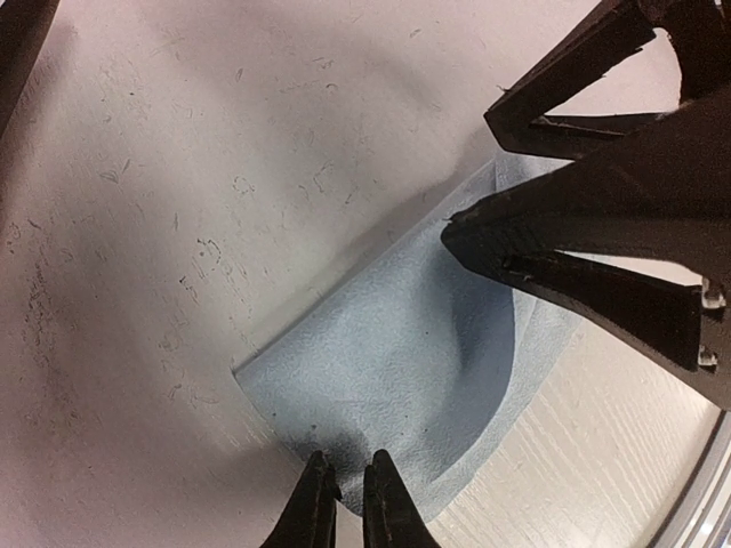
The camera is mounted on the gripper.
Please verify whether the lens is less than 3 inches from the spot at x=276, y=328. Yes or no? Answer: No.
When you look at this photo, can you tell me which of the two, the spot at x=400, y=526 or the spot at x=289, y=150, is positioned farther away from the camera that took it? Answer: The spot at x=289, y=150.
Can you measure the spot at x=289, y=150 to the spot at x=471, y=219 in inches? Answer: 2.3 inches.
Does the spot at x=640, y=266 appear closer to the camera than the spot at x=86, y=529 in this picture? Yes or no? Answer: No.
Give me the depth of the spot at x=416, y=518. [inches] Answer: 2.5 inches.
